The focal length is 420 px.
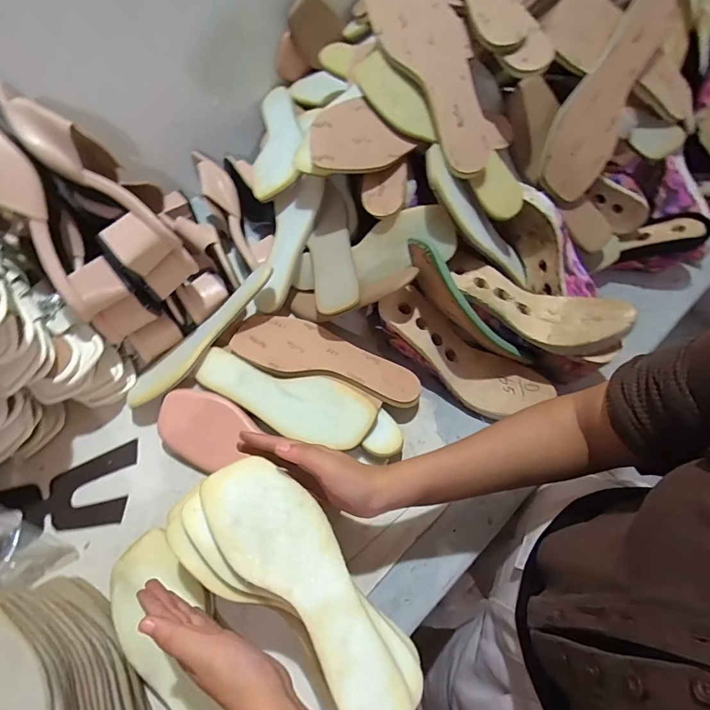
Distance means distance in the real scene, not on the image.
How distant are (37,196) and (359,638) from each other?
0.495 m

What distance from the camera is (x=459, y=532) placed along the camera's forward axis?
478mm

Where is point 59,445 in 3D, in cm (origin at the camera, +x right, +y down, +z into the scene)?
(-36.5, 11.2, 52.0)

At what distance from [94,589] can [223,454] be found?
186mm

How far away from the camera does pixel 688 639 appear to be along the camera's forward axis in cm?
20.4

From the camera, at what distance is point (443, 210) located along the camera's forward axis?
0.484m

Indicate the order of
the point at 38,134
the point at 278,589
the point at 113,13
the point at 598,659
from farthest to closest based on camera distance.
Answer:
the point at 113,13 → the point at 38,134 → the point at 278,589 → the point at 598,659

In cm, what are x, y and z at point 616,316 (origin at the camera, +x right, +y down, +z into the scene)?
(29.5, -4.3, 47.4)

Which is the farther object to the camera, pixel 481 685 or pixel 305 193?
pixel 305 193

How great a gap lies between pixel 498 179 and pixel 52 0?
64.7 cm

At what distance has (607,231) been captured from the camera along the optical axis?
23.80 inches

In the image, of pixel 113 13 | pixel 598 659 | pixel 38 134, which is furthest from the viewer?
pixel 113 13

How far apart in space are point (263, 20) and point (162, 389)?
53.7cm

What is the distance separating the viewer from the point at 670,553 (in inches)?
9.03

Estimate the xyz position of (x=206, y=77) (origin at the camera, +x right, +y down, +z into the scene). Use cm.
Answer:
(-21.9, -40.8, 61.7)

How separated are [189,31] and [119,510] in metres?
0.629

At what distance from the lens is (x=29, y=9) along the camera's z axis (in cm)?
58.3

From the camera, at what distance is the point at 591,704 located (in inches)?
10.22

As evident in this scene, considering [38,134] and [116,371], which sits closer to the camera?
[38,134]

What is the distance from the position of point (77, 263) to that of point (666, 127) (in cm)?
76.6

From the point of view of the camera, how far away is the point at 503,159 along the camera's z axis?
51.3 cm

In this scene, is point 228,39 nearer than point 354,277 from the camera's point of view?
No

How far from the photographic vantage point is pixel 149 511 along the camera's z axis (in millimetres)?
495
